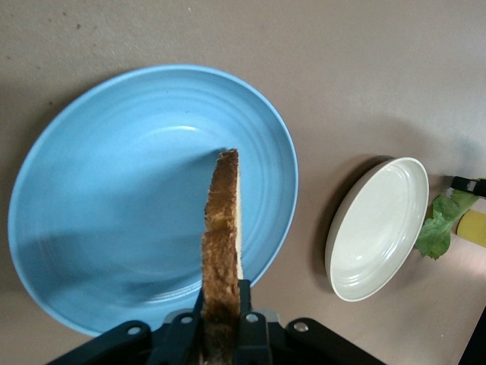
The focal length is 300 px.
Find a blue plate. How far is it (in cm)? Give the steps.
Position in the image: (115, 191)
Edges: (12, 257), (289, 133)
Size in pixels = √((289 - 12)² + (257 - 133)²) = 303 px
Physical size ≈ 19.5 cm
Depth = focal length · physical size / size in pixels = 300 · 19.5 / 303 = 19.3 cm
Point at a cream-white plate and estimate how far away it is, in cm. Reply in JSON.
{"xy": [377, 229], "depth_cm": 41.3}
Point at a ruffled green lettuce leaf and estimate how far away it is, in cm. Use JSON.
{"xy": [440, 229], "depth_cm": 49.8}
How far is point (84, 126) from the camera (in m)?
0.165
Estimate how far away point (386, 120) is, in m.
0.350
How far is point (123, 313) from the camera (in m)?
0.213
